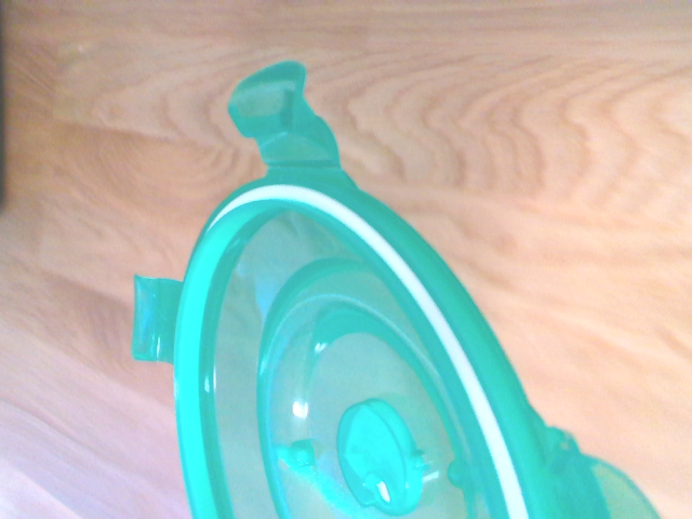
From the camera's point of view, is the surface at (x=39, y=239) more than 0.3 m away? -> yes
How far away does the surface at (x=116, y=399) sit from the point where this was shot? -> 0.396 m
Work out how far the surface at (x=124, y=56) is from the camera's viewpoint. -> 0.376 m
